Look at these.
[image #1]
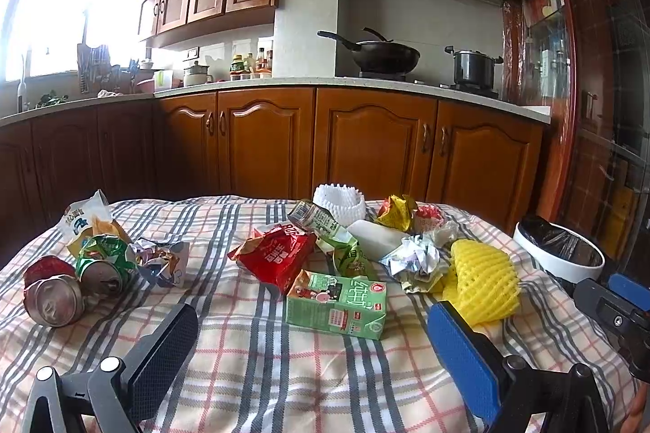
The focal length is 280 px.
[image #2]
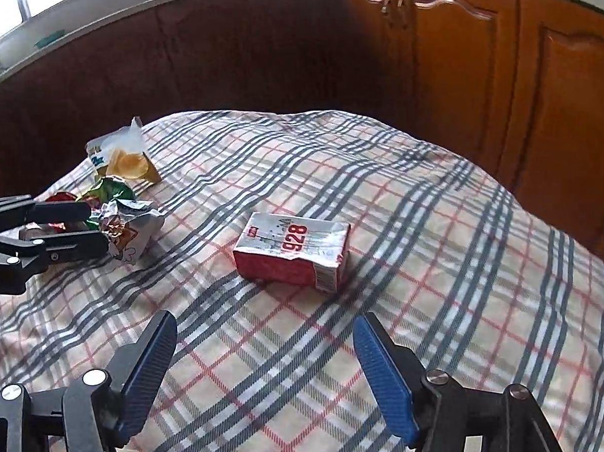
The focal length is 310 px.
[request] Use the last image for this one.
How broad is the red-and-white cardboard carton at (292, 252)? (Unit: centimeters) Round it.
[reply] 5
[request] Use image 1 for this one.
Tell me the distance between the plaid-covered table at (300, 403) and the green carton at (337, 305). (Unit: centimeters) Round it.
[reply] 9
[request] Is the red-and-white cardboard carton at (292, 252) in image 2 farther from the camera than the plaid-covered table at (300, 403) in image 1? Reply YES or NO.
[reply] YES.
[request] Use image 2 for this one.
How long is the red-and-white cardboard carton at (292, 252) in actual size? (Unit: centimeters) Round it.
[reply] 8
